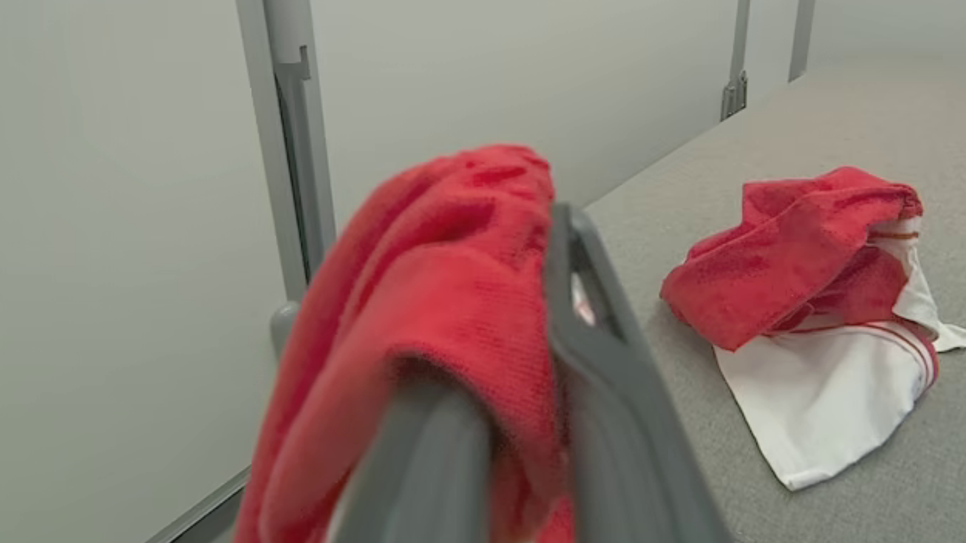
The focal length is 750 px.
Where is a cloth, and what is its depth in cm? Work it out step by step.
Pixel: (798, 289)
Opposite edges: (750, 183), (900, 421)
Span in pixels = √((900 − 750)² + (421 − 183)²) = 281 px
True span ≈ 15.8 cm
Distance = focal length × true span ÷ span in pixels = 750 × 15.8 ÷ 281 = 42.2 cm
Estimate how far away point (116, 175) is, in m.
0.609
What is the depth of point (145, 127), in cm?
61.9
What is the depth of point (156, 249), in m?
0.653
